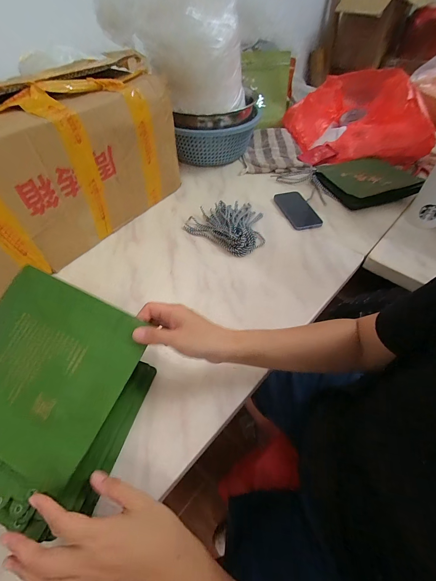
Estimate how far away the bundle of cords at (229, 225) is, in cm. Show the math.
Edges: (186, 232), (259, 232)
Actual size across the line of sight ≈ 16.9 cm
Apparent size = 259 − 186 = 73 px
Focal length ≈ 270 px
Depth = focal length × actual size / apparent size = 270 × 16.9 / 73 = 62.5 cm
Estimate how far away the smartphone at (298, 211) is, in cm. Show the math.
Edges: (282, 193), (311, 229)
Actual size across the line of sight ≈ 11.5 cm
Apparent size = √((311 − 282)² + (229 − 193)²) = 46 px
Depth = focal length × actual size / apparent size = 270 × 11.5 / 46 = 67.5 cm
